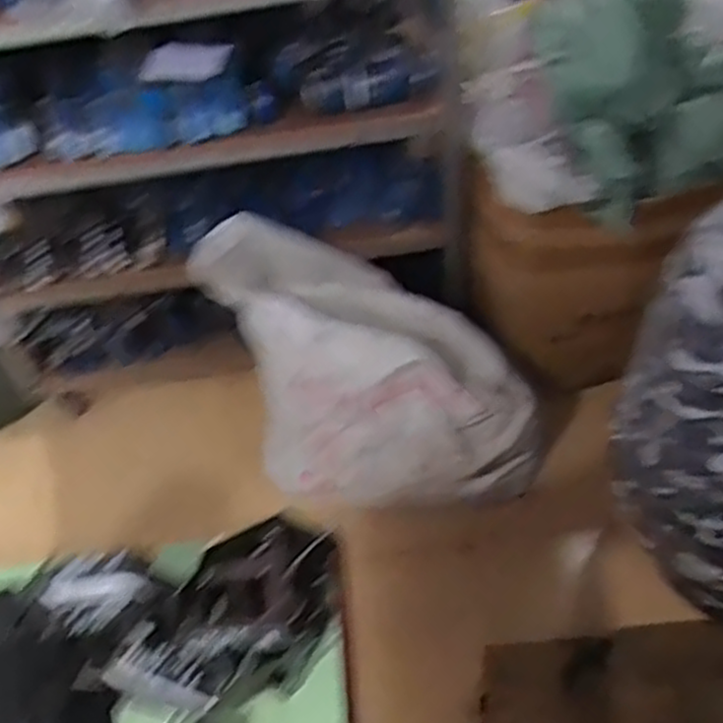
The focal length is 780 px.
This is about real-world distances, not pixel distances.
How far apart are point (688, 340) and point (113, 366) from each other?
4.533ft

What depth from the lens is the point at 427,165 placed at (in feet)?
5.24

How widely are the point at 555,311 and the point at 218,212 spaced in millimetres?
758

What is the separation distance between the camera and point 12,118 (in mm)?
1470

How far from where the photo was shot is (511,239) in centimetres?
155.4

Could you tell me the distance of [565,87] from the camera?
147.7cm

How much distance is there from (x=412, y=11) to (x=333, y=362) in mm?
836

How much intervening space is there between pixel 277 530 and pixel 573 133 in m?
0.94

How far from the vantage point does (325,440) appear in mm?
1578

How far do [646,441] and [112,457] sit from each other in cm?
131.0

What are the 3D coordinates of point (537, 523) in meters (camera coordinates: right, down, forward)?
(0.386, 0.356, 1.710)

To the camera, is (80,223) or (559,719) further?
(80,223)

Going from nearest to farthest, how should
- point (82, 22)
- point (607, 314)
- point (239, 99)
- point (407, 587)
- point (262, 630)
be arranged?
point (262, 630), point (82, 22), point (239, 99), point (607, 314), point (407, 587)

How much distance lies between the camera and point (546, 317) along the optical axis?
1695 mm

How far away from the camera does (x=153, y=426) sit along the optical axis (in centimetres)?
195.8

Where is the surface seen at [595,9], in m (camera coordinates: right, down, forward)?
(0.407, -0.613, 1.359)

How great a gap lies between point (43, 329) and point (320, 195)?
77.1 centimetres

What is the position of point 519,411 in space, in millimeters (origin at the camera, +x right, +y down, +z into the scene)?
(314, 99, 1546)

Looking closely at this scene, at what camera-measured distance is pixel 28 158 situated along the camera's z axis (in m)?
1.52

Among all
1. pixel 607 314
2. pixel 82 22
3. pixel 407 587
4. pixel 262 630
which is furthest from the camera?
pixel 407 587

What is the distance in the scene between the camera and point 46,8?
1.26 m

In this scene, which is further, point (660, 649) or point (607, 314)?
point (607, 314)

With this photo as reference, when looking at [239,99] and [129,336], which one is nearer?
[239,99]
